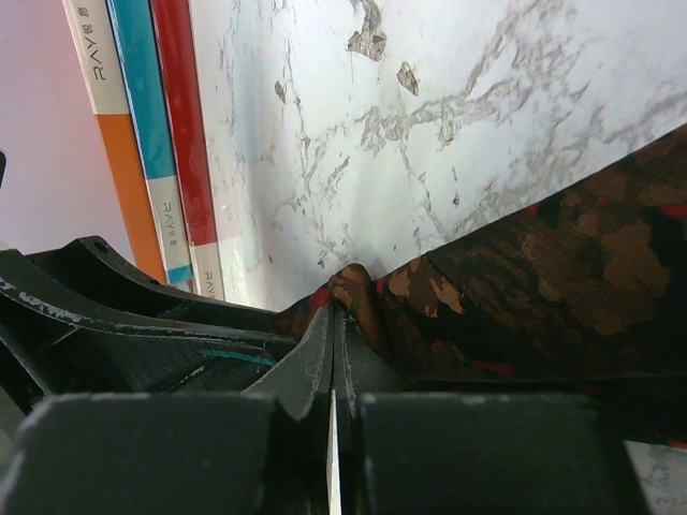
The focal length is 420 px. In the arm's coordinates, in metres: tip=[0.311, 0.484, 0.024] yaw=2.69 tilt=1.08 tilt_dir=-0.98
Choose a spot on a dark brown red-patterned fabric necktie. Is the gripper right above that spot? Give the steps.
Dark brown red-patterned fabric necktie: pixel (561, 295)
Going straight down, the gripper lands at: (364, 307)
Offset right in the picture ~ 0.073 m
Offset up in the picture ~ 0.041 m
Picture right, in the arm's axes = (cos(yaw), sin(yaw)) = (cos(2.69), sin(2.69)) = (-0.900, 0.436)
Picture up, in the arm's axes = (-sin(yaw), cos(yaw)) = (-0.436, -0.900)
Move = offset right * picture right + offset up * picture up = 0.073 * (-0.900, 0.436) + 0.041 * (-0.436, -0.900) = (-0.084, -0.005) m
New position = tip + move = (0.311, 0.484) + (-0.084, -0.005) = (0.227, 0.479) m
Distance to move = sqrt((-0.084)**2 + (-0.005)**2) = 0.084 m
Lined up (within 0.02 m)? 0.084 >= 0.02, so no
